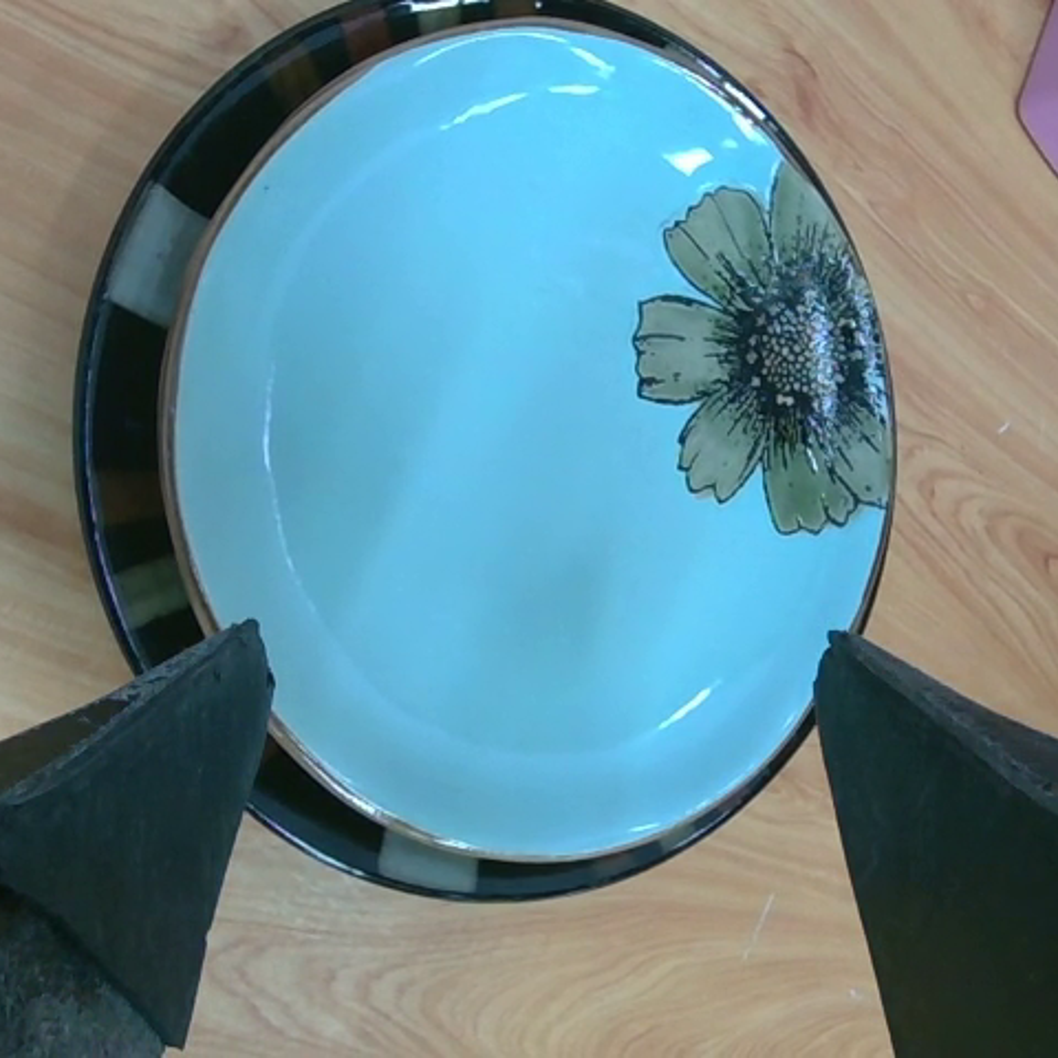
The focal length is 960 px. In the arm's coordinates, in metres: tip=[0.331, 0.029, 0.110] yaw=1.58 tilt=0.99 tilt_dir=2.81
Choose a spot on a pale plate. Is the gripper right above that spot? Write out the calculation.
Pale plate: at (530, 508)
Spot straight below the gripper: (379, 614)
Error right in the picture ~ 0.040 m
Error up in the picture ~ 0.026 m
Picture right, in the arm's axes = (cos(yaw), sin(yaw)) = (cos(1.58), sin(1.58)) = (-0.009, 1.000)
Picture up, in the arm's axes = (-sin(yaw), cos(yaw)) = (-1.000, -0.009)
Move = error right * picture right + error up * picture up = 0.040 * (-0.009, 1.000) + 0.026 * (-1.000, -0.009) = (-0.026, 0.040) m
New position = tip + move = (0.331, 0.029) + (-0.026, 0.040) = (0.305, 0.069) m
Length of the move = sqrt((-0.026)**2 + 0.040**2) = 0.048 m
Lined up (within 0.02 m)? 0.048 >= 0.02, so no
